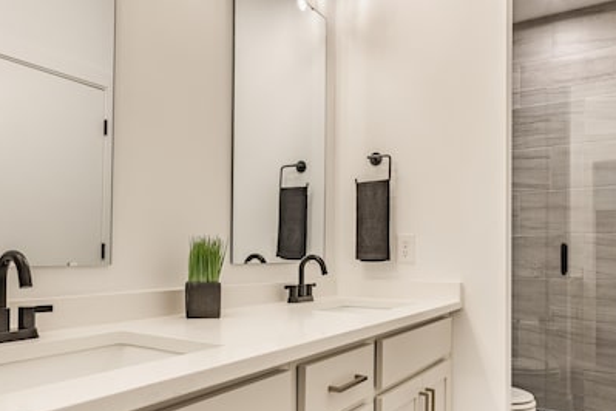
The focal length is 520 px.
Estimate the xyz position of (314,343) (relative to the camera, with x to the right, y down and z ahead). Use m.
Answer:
(0.01, 0.28, 1.04)

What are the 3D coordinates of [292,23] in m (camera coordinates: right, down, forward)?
(-0.06, -0.69, 2.10)

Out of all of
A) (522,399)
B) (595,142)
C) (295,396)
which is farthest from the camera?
(595,142)

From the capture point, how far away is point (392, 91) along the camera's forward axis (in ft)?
7.14

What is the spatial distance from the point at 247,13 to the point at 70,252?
1.05 m

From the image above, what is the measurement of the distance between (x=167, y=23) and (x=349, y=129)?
943 millimetres

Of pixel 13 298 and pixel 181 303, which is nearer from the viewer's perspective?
pixel 13 298

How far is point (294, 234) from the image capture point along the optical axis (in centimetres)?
201

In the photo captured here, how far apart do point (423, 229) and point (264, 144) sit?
2.29 feet

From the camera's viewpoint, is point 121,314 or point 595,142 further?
point 595,142

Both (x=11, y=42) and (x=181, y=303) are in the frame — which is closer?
(x=11, y=42)

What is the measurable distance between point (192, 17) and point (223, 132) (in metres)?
0.35

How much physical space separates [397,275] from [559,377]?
1724 mm

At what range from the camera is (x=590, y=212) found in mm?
3102

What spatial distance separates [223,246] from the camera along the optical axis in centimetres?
168

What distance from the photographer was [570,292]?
3.13 m

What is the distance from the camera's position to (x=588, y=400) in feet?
9.86

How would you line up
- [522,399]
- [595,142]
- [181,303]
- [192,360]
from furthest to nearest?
[595,142] > [522,399] > [181,303] > [192,360]

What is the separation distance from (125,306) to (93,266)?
135 mm

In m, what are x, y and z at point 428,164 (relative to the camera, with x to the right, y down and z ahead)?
(0.47, -0.16, 2.06)

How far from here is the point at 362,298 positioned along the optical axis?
2.07m

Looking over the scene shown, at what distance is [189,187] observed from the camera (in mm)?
1594

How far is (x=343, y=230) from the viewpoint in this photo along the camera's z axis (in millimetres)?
2238
